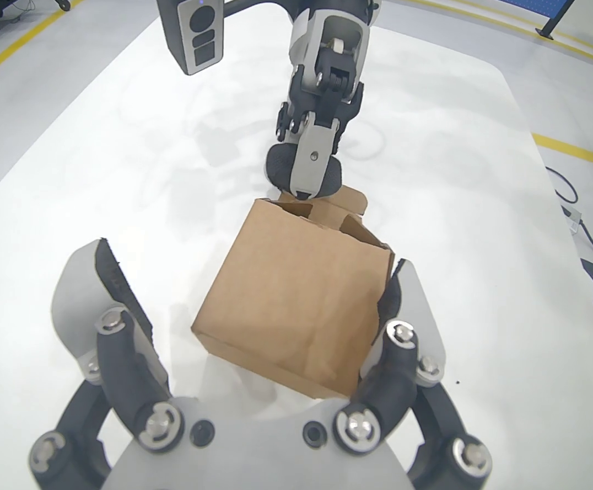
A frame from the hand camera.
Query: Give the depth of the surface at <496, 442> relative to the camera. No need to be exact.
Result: roughly 191 mm
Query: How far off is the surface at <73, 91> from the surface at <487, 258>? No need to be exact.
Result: roughly 1734 mm
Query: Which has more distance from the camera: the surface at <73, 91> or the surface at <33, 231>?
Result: the surface at <73, 91>
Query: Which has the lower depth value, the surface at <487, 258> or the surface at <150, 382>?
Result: the surface at <150, 382>
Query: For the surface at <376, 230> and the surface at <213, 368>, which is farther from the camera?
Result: the surface at <376, 230>
